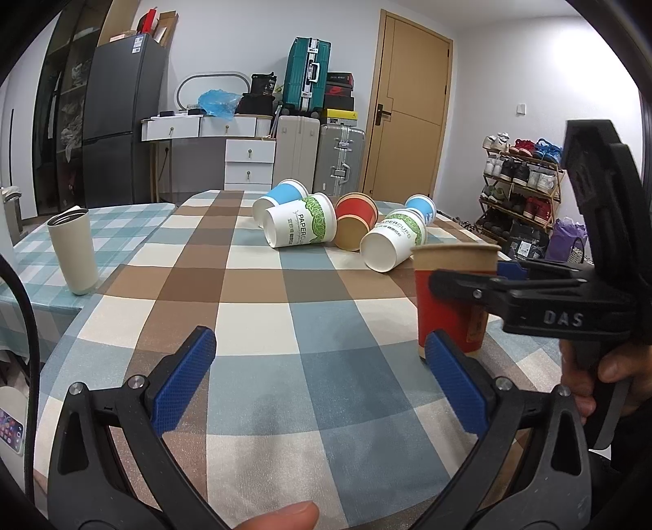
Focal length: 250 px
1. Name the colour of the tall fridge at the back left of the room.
Dark grey
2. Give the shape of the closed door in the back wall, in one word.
Rectangular
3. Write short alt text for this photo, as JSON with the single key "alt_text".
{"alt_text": "Gripper jaws with blue pads reach over a checked tablecloth with several paper cups on it, while a hand holds another gripper at the right."}
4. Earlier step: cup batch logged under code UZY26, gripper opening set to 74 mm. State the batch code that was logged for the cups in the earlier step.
The cups were logged under batch code UZY26.
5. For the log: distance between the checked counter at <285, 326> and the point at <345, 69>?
2819 millimetres
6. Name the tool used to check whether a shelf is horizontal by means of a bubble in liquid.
A spirit level
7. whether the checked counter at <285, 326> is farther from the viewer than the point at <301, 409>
Yes
